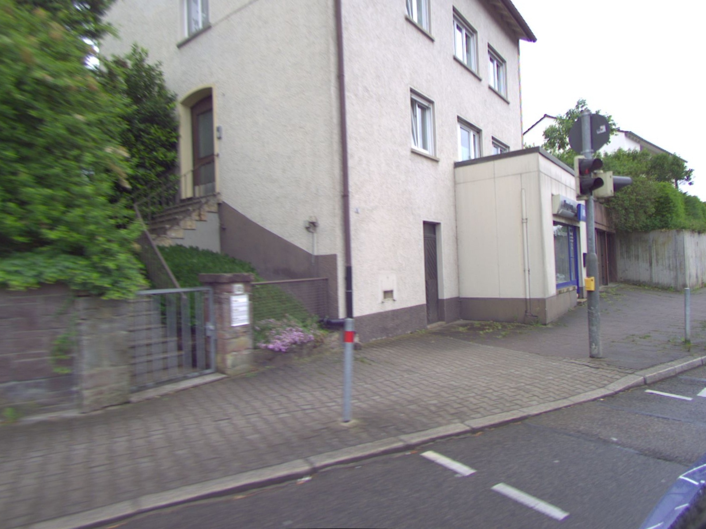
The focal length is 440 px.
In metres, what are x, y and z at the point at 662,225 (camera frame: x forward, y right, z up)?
(20.07, 13.93, 1.68)

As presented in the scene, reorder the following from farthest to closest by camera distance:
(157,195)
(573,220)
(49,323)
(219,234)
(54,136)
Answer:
(573,220) → (157,195) → (219,234) → (54,136) → (49,323)

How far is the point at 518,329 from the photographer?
9.21 metres

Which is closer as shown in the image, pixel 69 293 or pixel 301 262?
pixel 69 293

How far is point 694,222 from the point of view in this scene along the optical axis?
66.8 feet

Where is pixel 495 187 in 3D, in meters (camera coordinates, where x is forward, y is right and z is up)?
(10.64, 3.43, 1.79)

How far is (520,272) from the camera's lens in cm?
1034

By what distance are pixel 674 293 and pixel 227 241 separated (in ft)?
53.4

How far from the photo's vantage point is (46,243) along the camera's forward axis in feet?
13.5

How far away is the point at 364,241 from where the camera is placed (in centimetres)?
795

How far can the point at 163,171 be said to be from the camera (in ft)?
34.9

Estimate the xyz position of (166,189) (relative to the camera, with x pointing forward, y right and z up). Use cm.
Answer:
(1005, -435, 167)

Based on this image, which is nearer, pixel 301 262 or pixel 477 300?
pixel 301 262

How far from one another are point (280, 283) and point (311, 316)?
1252 mm

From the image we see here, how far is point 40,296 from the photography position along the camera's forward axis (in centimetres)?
402

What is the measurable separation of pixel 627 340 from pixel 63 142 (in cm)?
892

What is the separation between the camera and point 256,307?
678 centimetres

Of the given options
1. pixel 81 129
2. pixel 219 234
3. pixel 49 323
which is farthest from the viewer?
pixel 219 234

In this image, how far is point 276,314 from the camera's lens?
696 centimetres

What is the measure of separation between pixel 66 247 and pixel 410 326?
6.48 m

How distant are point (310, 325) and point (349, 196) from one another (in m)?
2.23

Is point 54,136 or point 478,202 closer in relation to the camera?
point 54,136

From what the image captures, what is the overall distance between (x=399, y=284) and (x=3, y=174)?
6482mm
